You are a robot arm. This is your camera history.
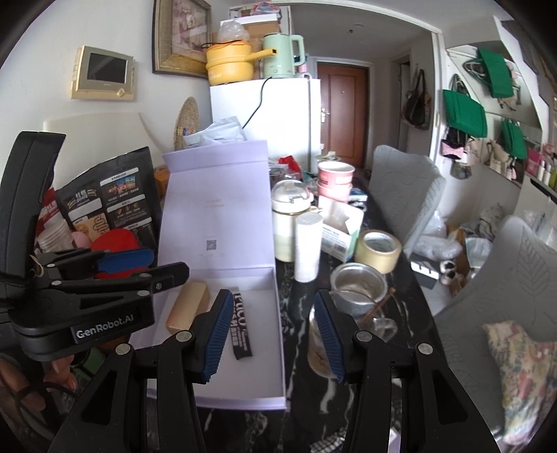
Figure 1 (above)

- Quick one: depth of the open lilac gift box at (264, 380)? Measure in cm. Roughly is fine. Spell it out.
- twenty-five centimetres
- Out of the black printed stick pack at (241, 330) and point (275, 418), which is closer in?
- point (275, 418)
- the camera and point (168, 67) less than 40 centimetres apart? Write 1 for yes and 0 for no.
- 0
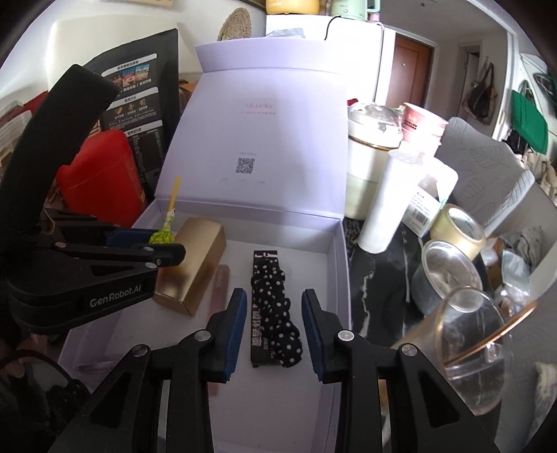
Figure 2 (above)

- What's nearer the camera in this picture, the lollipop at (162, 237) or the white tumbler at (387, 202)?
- the lollipop
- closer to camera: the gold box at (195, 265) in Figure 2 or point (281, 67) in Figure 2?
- the gold box at (195, 265) in Figure 2
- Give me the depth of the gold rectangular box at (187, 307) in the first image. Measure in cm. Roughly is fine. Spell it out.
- thirty-one centimetres
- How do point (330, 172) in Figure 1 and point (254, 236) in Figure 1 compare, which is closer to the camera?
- point (254, 236) in Figure 1
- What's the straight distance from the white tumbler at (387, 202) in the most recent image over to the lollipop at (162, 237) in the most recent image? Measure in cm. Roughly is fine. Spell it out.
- twenty-three centimetres
